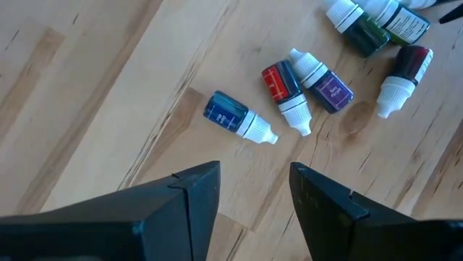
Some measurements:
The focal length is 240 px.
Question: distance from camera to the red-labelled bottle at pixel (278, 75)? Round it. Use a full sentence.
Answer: From the look of it, the red-labelled bottle at pixel (278, 75) is 15 cm from the camera.

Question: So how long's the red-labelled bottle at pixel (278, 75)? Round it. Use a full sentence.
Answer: The longest measurement of the red-labelled bottle at pixel (278, 75) is around 5 cm.

